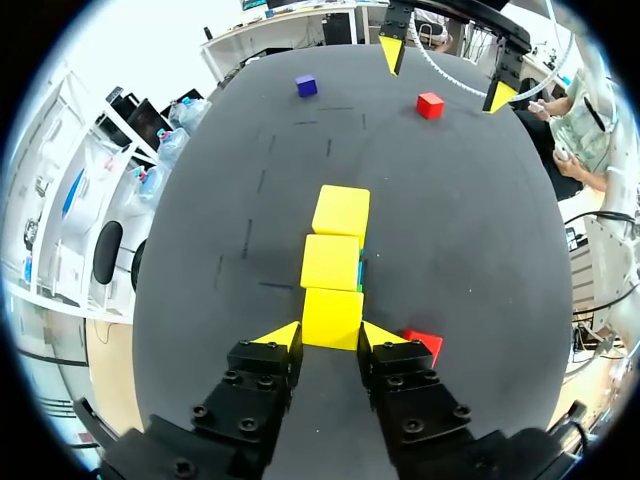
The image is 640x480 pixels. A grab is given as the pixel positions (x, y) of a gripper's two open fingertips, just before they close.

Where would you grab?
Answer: [[416, 99], [442, 122]]

